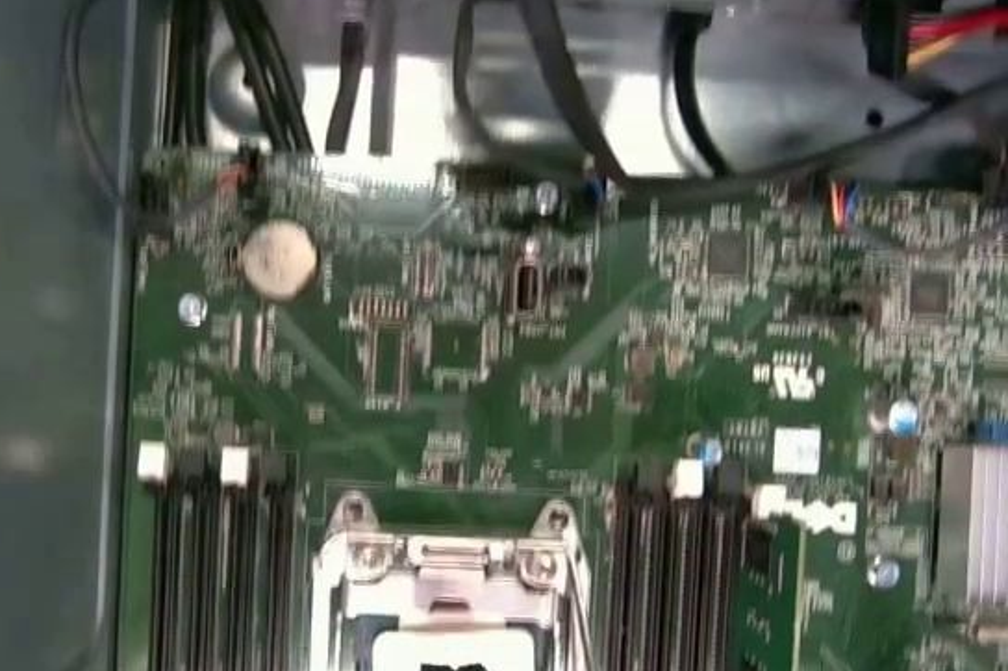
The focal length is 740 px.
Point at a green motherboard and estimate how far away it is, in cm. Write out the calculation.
Position in the image: (730, 388)
Edges: (127, 484), (944, 490)
Apparent size = √((944 - 127)² + (490 - 484)²) = 817 px
Real size ≈ 22.7 cm
Distance from the camera = focal length · real size / apparent size = 740 · 22.7 / 817 = 20.6 cm
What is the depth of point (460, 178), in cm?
20.1
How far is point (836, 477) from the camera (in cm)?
20.3
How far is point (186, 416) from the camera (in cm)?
19.9
